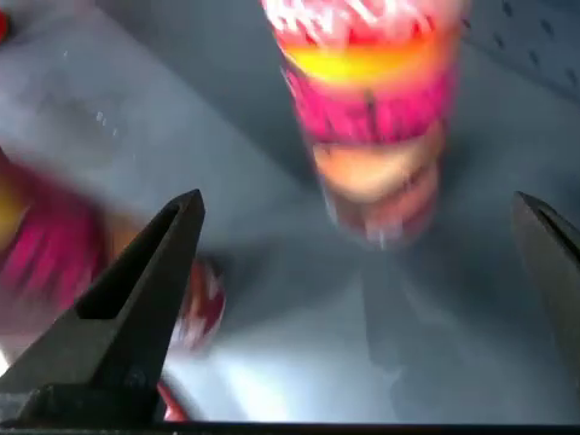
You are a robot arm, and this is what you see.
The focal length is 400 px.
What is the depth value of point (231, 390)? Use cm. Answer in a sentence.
The depth of point (231, 390) is 22.4 centimeters.
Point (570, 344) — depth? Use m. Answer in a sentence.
Point (570, 344) sits 0.088 meters from the camera.
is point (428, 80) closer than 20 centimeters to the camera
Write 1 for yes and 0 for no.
1
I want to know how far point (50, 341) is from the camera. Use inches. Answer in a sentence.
The camera sees point (50, 341) at a depth of 3.0 inches.
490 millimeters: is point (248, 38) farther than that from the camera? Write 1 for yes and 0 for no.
0
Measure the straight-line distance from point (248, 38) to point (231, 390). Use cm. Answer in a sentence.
The vector from point (248, 38) to point (231, 390) has a length of 26.1 centimeters.
